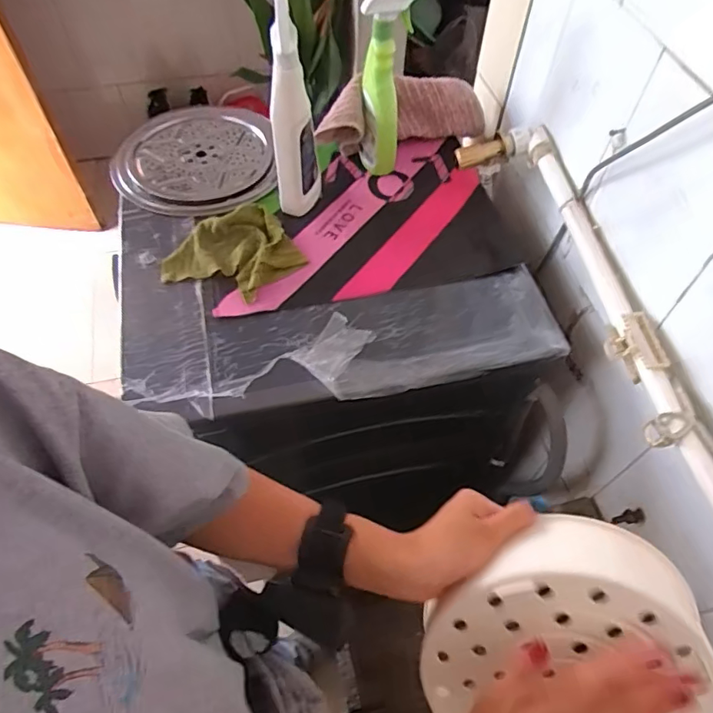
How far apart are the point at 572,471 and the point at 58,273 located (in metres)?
1.802

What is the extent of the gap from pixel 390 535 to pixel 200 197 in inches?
23.96

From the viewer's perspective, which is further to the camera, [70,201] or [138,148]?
[70,201]

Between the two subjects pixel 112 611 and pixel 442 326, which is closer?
pixel 112 611

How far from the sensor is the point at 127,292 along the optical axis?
0.705m

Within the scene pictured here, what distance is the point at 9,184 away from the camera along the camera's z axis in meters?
1.658

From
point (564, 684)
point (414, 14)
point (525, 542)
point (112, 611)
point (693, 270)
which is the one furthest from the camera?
point (414, 14)

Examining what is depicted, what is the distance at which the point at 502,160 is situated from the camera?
78.2 centimetres

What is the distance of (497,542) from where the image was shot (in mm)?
378

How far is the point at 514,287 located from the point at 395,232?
0.191m

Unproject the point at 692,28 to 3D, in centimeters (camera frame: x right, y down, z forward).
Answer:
(36.0, -34.9, 57.0)

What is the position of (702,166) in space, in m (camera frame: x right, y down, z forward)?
(0.338, -0.184, 0.512)

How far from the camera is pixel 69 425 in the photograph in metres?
0.268

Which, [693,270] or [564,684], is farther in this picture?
[693,270]

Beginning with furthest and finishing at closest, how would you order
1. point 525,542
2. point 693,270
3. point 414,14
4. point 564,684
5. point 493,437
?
point 414,14 > point 493,437 > point 693,270 > point 525,542 > point 564,684

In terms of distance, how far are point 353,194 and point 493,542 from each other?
1.961 feet

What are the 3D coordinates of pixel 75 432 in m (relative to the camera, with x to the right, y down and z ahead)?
(-0.145, 0.040, 0.272)

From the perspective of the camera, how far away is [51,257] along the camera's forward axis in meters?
1.841

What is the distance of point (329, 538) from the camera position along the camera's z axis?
0.382 meters

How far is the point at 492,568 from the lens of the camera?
36.6 cm

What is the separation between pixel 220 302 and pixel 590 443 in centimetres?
58.8

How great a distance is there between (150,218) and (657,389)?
69.5 cm

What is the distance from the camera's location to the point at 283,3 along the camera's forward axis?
619 mm
